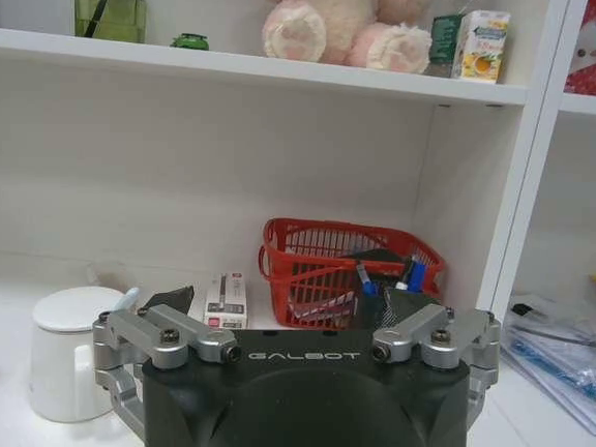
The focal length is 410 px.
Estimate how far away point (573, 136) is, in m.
0.678
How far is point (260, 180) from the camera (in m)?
0.685
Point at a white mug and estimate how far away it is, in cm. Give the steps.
Position in the image: (64, 392)
Edge pixels: (66, 421), (79, 288)
Span in pixels = √((79 − 66)² + (421 − 288)²) = 134 px
Real span ≈ 12.0 cm
Distance = focal length × real span ÷ span in pixels = 410 × 12.0 ÷ 134 = 36.7 cm
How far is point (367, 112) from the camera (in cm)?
66.1
